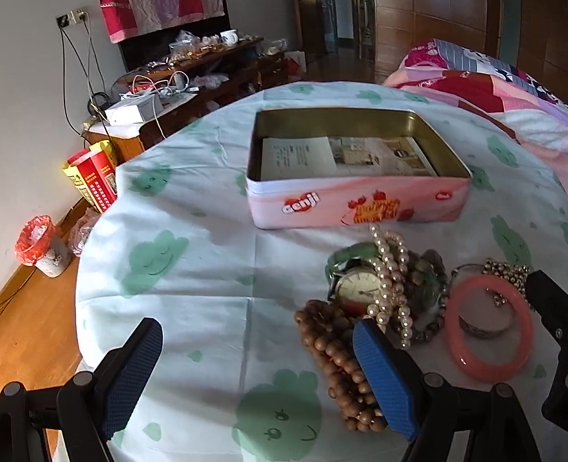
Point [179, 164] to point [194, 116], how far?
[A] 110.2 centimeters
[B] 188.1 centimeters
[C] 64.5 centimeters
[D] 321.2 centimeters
A

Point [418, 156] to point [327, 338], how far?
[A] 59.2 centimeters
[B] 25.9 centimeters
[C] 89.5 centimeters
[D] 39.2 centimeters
B

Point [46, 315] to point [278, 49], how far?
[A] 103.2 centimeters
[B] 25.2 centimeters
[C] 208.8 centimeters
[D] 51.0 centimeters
C

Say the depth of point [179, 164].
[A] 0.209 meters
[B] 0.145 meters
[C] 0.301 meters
C

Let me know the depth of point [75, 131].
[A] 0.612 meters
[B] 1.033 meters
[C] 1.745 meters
B

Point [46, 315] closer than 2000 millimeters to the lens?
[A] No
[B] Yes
B

